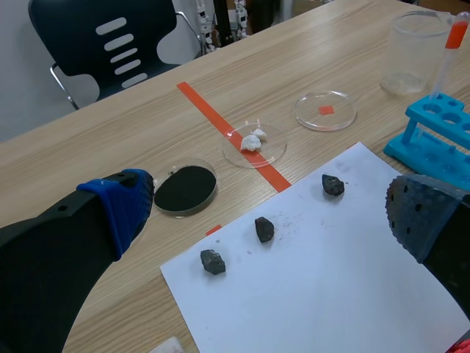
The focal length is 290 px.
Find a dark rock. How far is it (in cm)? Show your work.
Pixel: (213, 262)
Endpoints: (208, 249), (217, 274)
Size in the image = sqrt((217 - 208)**2 + (274 - 249)**2) = 27 px
True size ~ 2.6 cm
Depth = focal length * true size / size in the image = 290 * 2.6 / 27 = 27.9 cm
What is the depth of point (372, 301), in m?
0.263
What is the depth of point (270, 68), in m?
0.536
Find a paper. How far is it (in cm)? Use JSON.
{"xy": [333, 286], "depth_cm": 27.6}
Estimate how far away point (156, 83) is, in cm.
55.5
